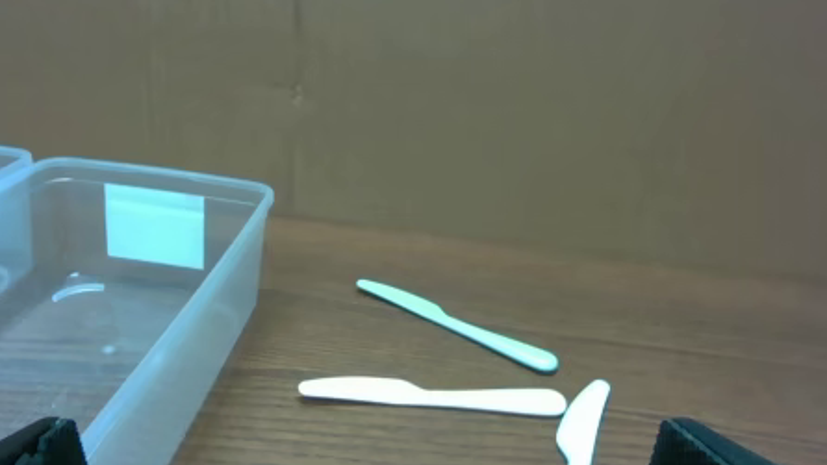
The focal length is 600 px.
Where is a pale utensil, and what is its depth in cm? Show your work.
Location: (353, 388)
Endpoints: (299, 385), (563, 404)
Size in pixels = sqrt((563 - 299)^2 + (404 - 385)^2) = 265 px
Real size ≈ 17.6 cm
Depth = focal length * real size / size in pixels = 600 * 17.6 / 265 = 39.8 cm
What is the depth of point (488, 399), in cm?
40.1
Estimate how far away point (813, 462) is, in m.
0.372
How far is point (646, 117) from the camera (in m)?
0.572
